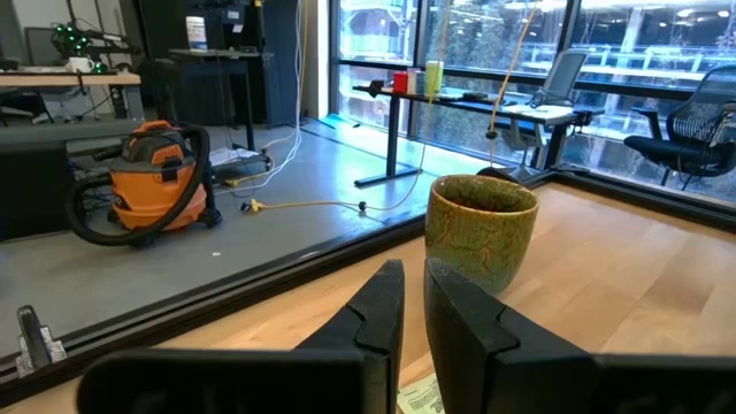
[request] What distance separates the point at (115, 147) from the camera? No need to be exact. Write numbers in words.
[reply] two hundred thirty-one centimetres
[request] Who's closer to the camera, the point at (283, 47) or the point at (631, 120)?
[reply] the point at (631, 120)
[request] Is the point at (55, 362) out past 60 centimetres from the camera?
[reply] no
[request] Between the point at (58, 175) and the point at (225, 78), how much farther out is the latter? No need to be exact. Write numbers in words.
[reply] one hundred twenty-three centimetres
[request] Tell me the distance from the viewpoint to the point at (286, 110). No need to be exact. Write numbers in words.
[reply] four hundred eighty-four centimetres
